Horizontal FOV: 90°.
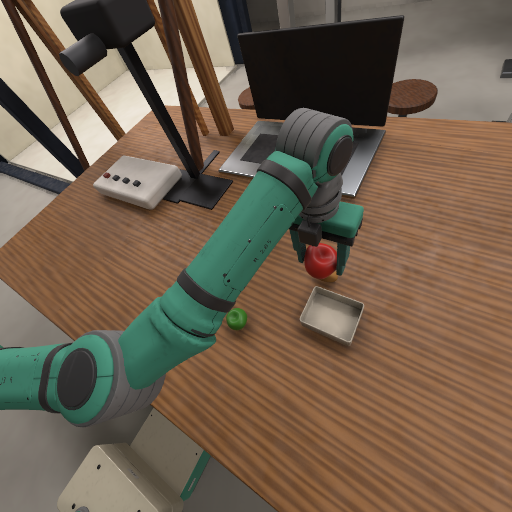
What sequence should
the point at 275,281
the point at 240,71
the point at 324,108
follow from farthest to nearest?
the point at 240,71 → the point at 324,108 → the point at 275,281

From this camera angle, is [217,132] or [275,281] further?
[217,132]

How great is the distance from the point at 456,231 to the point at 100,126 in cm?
478.3

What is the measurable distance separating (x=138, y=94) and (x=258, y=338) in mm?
4988

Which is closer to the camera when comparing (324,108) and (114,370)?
(114,370)

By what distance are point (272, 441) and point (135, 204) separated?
1242mm

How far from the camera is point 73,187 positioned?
1.673m

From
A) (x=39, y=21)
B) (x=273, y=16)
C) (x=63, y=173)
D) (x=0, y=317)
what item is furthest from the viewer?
(x=273, y=16)

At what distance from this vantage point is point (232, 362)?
32.41 inches

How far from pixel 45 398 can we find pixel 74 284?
1.037 meters

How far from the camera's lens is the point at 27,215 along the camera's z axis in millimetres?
3166

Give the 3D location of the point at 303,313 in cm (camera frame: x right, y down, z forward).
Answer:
(15.0, 18.2, 81.0)

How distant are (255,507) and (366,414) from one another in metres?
0.996

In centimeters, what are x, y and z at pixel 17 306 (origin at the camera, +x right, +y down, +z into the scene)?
(-217.9, 46.1, 234.3)

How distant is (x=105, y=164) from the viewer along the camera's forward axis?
1.736 meters

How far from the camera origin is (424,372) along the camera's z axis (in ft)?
2.253

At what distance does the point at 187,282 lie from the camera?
28.5 centimetres

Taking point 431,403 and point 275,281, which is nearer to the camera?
point 431,403

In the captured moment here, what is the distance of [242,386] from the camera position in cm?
77.8

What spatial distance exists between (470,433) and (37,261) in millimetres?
1853

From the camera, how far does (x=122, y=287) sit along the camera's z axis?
3.633 feet

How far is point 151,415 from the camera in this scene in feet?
4.403

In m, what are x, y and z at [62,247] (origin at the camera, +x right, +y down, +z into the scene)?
(-1.026, -0.045, 1.360)
